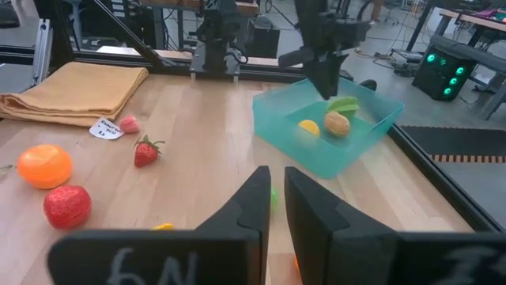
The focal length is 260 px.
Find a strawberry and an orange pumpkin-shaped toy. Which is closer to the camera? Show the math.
Strawberry: at (146, 150), depth ≈ 37.1 cm
Orange pumpkin-shaped toy: at (44, 162), depth ≈ 29.6 cm
Depths: 29.6 < 37.1
Closer: orange pumpkin-shaped toy
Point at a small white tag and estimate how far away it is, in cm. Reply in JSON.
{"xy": [104, 130], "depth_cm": 42.9}
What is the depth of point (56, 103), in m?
0.453
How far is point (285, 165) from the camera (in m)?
0.422
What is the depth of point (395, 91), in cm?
283.2
